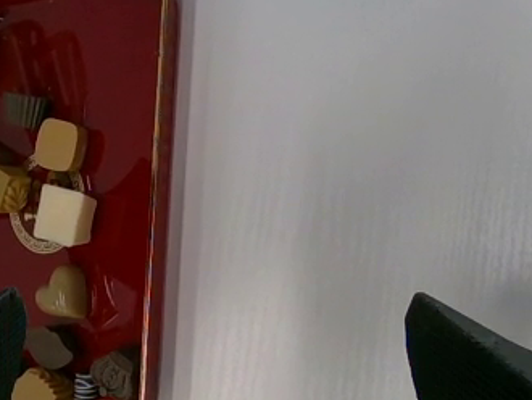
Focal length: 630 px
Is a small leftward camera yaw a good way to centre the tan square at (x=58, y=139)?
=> yes
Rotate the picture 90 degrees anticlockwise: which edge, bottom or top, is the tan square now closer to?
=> bottom
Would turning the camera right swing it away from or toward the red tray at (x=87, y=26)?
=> away from
